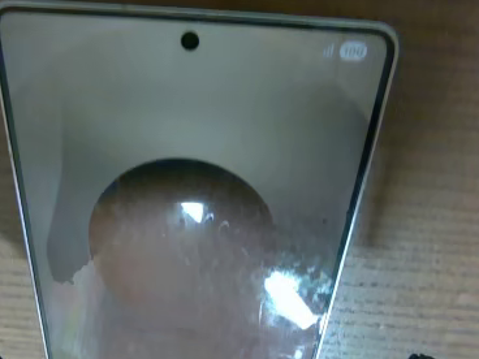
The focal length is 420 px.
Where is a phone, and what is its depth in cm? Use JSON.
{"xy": [193, 116], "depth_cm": 8.5}
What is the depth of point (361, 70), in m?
0.079
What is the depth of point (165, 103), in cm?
8.3
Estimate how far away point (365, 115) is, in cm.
8.4
